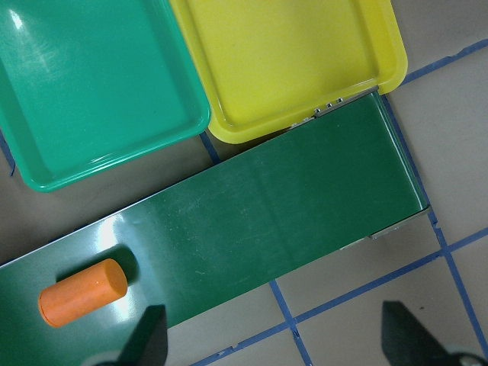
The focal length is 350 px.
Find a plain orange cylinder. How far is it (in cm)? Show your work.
Location: (101, 284)
Endpoints: (73, 274), (90, 311)
Span in the image = √((90 − 73)² + (311 − 274)²) = 41 px
Real span ≈ 4.4 cm
Distance from the camera = focal length × real span ÷ span in the image = 350 × 4.4 ÷ 41 = 37.6 cm
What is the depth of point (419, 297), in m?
0.495
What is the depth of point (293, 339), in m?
0.493
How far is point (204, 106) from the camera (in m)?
0.433
